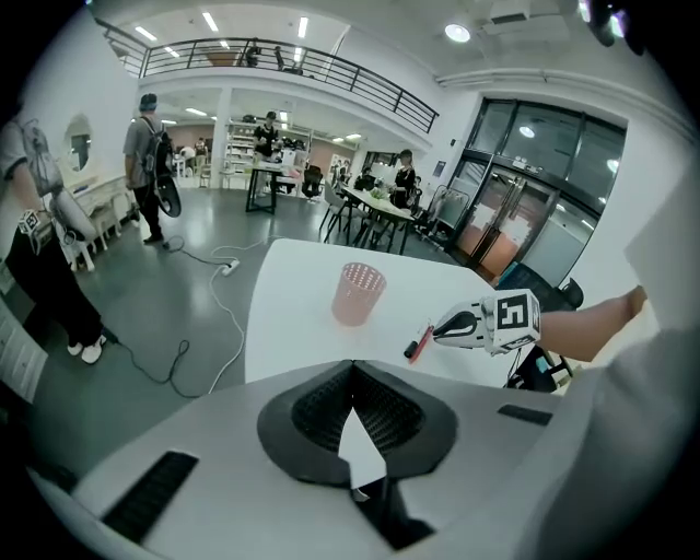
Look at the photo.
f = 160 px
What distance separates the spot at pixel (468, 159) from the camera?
It's 313 centimeters away.
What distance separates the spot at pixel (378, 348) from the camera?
It's 31 centimeters away.
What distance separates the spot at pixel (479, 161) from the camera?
It's 292 centimeters away.
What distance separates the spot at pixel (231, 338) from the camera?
It's 89 centimeters away.
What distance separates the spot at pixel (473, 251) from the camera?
It's 335 centimeters away.
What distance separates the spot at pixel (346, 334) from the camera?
It's 31 centimeters away.
